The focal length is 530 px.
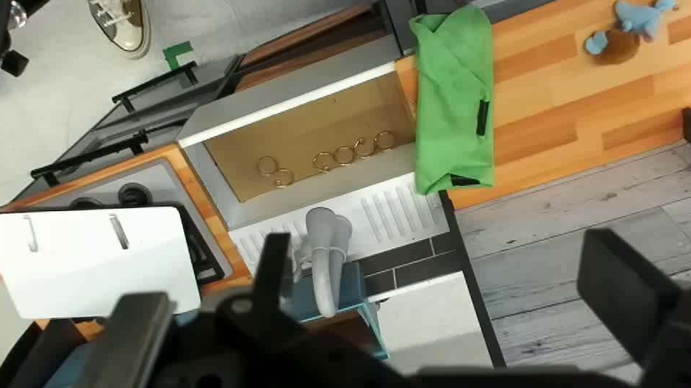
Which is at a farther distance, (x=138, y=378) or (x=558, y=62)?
(x=558, y=62)

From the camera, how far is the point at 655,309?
123 millimetres

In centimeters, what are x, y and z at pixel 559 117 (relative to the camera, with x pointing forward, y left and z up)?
(69.7, -28.1, 10.1)

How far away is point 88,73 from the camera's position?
4.336 ft

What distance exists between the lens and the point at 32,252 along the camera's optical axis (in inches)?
32.19

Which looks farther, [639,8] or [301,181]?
[301,181]

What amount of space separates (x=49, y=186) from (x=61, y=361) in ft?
0.995

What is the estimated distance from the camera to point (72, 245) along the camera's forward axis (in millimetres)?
809

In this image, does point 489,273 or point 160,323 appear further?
point 489,273

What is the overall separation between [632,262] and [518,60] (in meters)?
0.577

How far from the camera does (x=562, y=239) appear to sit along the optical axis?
63.7 centimetres

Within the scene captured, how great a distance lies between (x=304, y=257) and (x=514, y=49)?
0.418 metres

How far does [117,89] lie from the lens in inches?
52.37

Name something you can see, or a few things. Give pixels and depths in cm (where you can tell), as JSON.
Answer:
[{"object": "sink", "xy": [364, 238], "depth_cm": 84.7}, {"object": "toy", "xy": [639, 19], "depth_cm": 61.3}, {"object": "board", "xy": [83, 264], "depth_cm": 82.6}, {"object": "counter", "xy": [541, 96], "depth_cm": 68.3}, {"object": "bin", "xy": [356, 286], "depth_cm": 70.3}, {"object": "faucet", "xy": [322, 252]}]

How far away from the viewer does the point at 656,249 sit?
572mm

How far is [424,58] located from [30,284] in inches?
27.52

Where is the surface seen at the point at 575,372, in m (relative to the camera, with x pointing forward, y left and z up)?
(0.097, -0.042, -0.033)

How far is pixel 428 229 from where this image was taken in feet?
2.731
